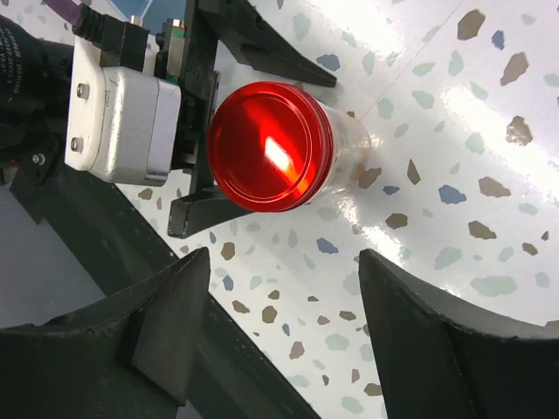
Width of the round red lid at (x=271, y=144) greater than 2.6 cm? yes
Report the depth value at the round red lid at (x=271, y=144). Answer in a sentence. That's 16.3 cm.
